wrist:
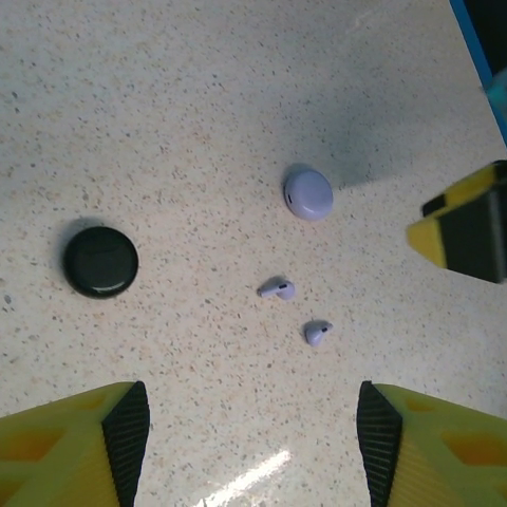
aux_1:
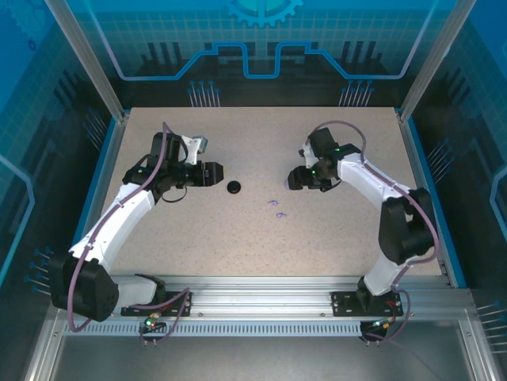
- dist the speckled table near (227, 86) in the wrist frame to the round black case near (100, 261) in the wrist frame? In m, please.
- 0.211 m
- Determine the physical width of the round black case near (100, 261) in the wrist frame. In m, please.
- 0.047 m
